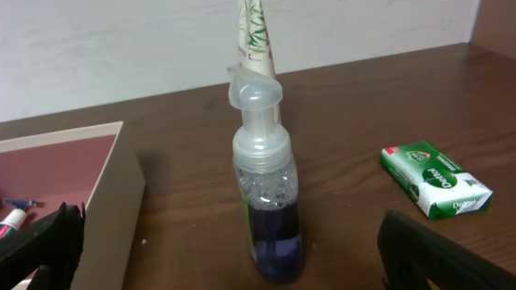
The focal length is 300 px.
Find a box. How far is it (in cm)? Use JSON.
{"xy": [72, 166], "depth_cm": 34.9}
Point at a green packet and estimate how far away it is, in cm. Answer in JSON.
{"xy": [446, 191], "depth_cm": 27.3}
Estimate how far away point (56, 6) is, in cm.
50.0
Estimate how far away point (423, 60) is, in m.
0.588
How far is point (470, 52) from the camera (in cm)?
59.0
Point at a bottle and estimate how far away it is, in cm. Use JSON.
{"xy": [262, 151], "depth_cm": 19.4}
